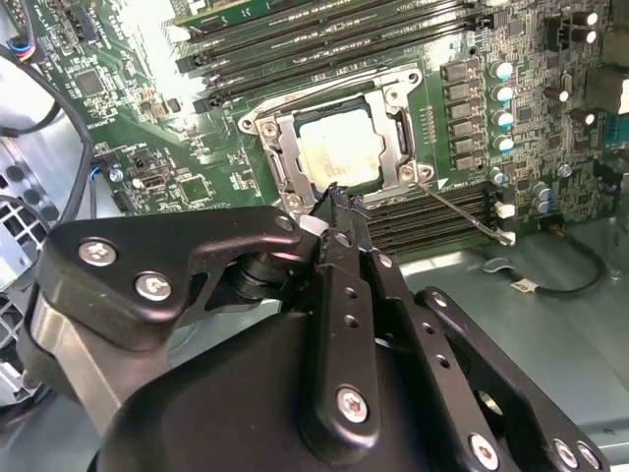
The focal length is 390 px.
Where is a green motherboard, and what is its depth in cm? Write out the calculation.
Pixel: (217, 103)
Edges: (88, 127), (603, 127)
Apparent size = 603 - 88 = 515 px
True size ≈ 29.4 cm
Distance from the camera = focal length × true size / apparent size = 390 × 29.4 / 515 = 22.3 cm
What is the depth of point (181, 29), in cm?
17.5
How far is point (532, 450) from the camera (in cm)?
7.9
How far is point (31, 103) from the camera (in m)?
0.226
